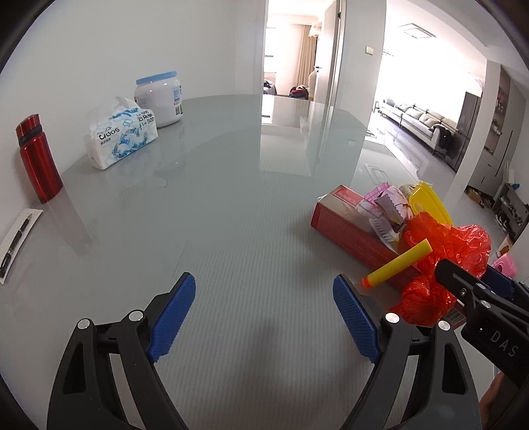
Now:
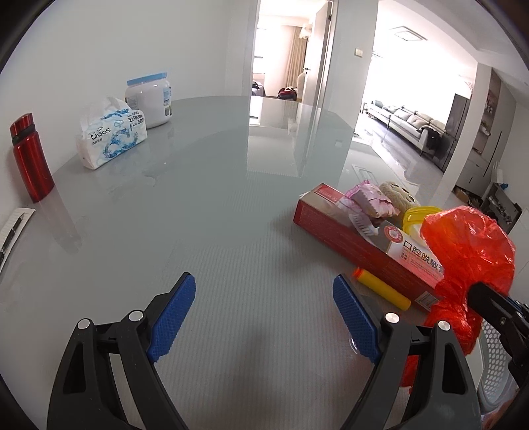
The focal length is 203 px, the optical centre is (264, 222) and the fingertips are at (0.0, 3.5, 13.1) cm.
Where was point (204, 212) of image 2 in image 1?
[216, 214]
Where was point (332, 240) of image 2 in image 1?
[351, 246]
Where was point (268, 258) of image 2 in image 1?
[284, 264]
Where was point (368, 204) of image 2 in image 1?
[394, 210]
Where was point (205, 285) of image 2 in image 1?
[215, 287]
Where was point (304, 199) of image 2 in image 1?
[322, 203]
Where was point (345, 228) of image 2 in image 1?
[364, 233]
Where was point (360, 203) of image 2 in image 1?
[385, 208]
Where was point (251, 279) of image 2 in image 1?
[266, 285]
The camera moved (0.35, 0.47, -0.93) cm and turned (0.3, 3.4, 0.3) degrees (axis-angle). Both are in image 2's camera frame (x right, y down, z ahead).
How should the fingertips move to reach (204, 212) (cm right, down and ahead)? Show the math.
Match in image 1: (216, 214)
Lens distortion: small
Corrected for the turn = (216, 214) rotated by (-0.3, -3.4, -0.3) degrees = (203, 215)
Parallax in y = 215 - 212 = 3 px, too small to triangulate
Estimated depth ≈ 24.1 cm
Right of the camera ≈ -7.4 cm
Down from the camera ≈ -1.2 cm
From the fingertips = (right, down, depth) - fingertips = (-7.4, -1.2, 24.1) - (0.0, 3.5, 13.1) = (-7.4, -4.7, 11.0) cm
Would the fingertips close on that exact spot? no
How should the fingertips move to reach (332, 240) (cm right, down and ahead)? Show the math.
Match in image 1: (351, 246)
Lens distortion: small
Corrected for the turn = (351, 246) rotated by (-0.3, -3.4, -0.3) degrees = (337, 246)
Parallax in y = 246 - 240 = 6 px, too small to triangulate
Estimated depth ≈ 20.8 cm
Right of the camera ≈ 7.2 cm
Down from the camera ≈ 2.0 cm
From the fingertips = (right, down, depth) - fingertips = (7.2, 2.0, 20.8) - (0.0, 3.5, 13.1) = (7.2, -1.5, 7.7) cm
Would the fingertips close on that exact spot? no
